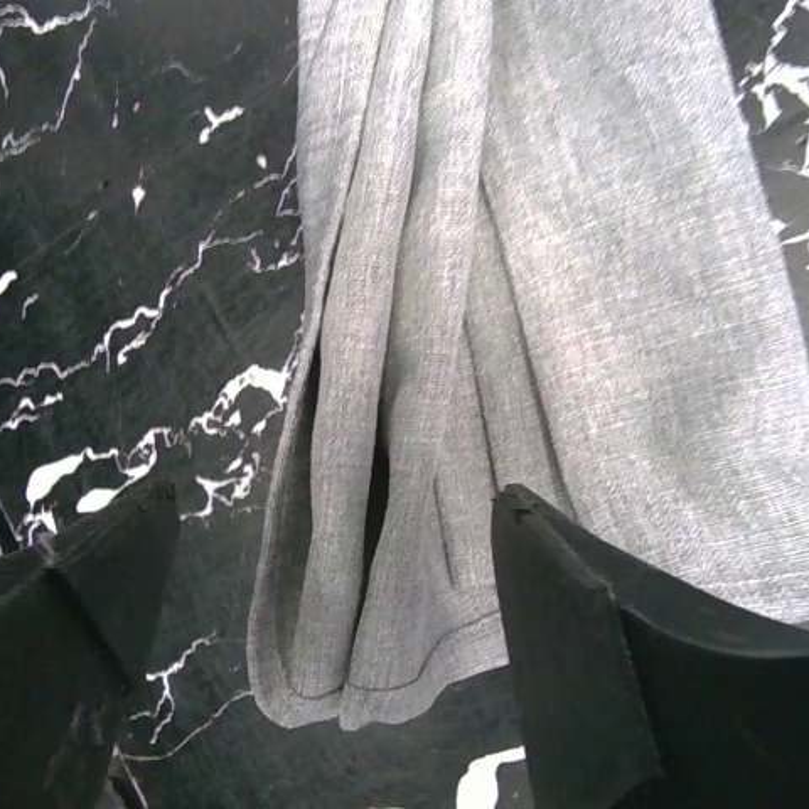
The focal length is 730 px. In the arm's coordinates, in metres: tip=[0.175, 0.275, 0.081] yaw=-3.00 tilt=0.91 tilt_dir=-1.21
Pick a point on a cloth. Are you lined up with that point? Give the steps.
Cloth: pixel (555, 349)
Where the gripper would land, going straight down: (337, 494)
Error right in the image ≈ 0.045 m
Error up in the image ≈ 0.034 m
Image right, in the arm's axes = (cos(yaw), sin(yaw)) = (cos(-3.00), sin(-3.00)) = (-0.990, -0.141)
Image up, in the arm's axes = (-sin(yaw), cos(yaw)) = (0.141, -0.990)
Move = error right × image right + error up × image up = 0.045 × (-0.990, -0.141) + 0.034 × (0.141, -0.990) = (-0.040, -0.040) m
New position = tip + move = (0.175, 0.275) + (-0.040, -0.040) = (0.135, 0.235) m
Distance to move = √((-0.040)² + (-0.040)²) = 0.057 m
Lined up (within 0.02 m)? 0.057 ≥ 0.02, so no
